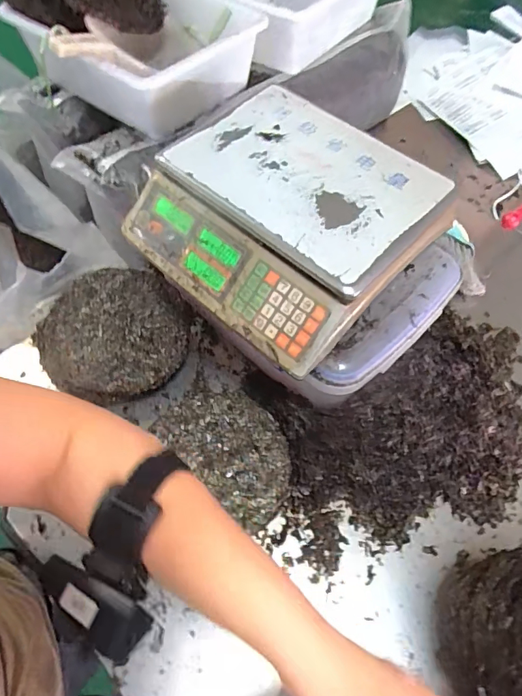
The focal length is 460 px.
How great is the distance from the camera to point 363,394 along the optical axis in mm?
639

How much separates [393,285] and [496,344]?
0.895 ft

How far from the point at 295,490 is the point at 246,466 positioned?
2.97 inches

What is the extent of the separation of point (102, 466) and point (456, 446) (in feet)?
1.72

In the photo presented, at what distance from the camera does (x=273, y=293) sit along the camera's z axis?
0.54 meters

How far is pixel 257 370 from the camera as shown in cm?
73.0

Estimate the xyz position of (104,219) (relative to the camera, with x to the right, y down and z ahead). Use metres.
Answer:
(-0.262, -0.216, 0.767)

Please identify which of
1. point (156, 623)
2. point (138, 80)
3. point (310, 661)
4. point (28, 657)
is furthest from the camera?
point (138, 80)

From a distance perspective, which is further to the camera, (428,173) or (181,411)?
(181,411)

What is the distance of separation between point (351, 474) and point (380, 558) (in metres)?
0.11

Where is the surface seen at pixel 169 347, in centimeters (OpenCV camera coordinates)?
(-13.5, -0.1, 67.7)

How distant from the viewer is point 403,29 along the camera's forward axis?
1022 millimetres

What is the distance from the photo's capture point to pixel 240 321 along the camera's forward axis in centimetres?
55.5

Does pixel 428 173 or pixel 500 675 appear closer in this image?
pixel 500 675

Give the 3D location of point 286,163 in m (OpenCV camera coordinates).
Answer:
(0.032, -0.236, 0.586)

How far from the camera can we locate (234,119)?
2.088 ft

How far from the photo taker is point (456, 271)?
25.37 inches

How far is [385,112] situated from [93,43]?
713 mm

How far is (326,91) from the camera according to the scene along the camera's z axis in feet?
3.05

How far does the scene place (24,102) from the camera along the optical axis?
0.76m

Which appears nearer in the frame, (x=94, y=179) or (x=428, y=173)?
(x=428, y=173)

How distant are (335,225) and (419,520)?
40.7 centimetres

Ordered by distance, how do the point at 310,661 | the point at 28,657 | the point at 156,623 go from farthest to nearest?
the point at 156,623 → the point at 28,657 → the point at 310,661
